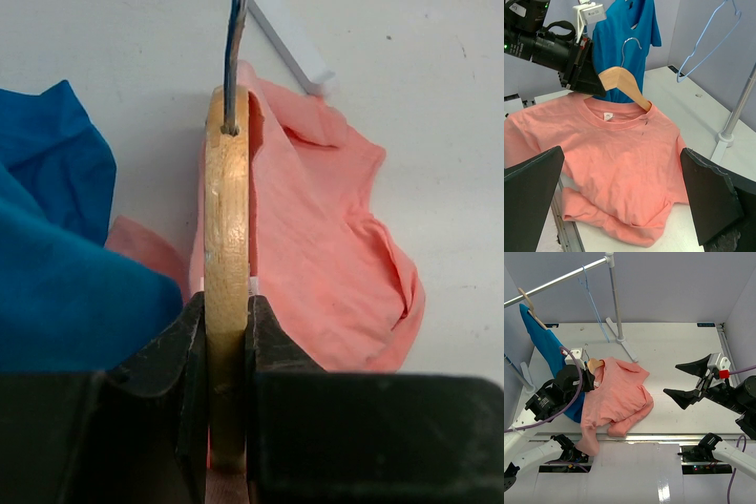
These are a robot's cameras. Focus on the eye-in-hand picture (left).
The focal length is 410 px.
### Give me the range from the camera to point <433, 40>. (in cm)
The depth is 54.5 cm.

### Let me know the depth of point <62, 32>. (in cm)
Close to 42.9 cm.

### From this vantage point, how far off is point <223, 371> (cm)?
Around 10.5 cm.

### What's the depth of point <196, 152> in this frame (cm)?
Around 43.7 cm.

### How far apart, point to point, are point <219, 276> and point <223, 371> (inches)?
About 1.0 in, straight-line.

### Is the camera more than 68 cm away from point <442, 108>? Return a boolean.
False

